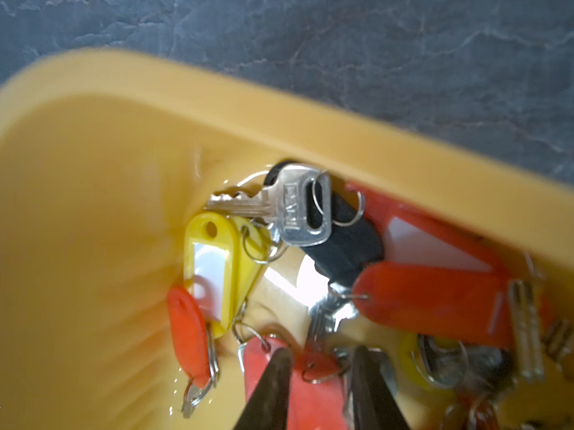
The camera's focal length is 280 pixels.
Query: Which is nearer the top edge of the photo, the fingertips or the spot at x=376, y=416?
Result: The fingertips
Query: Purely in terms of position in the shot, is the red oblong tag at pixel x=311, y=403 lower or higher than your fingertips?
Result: Lower
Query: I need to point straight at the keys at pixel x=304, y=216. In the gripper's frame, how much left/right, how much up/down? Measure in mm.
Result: Left: 6mm, then up: 43mm
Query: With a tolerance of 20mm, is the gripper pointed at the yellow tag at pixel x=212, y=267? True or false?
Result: False
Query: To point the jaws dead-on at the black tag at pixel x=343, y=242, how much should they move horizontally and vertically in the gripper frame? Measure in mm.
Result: Right: 7mm, then up: 37mm
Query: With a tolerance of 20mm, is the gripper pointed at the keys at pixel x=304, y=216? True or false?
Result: False
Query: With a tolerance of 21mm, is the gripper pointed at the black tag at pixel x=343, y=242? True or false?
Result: False
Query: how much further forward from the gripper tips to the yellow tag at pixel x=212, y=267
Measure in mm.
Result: Roughly 20mm
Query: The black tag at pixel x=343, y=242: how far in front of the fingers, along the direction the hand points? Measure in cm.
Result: Roughly 0.9cm
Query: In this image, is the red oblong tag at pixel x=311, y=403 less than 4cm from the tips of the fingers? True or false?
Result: True
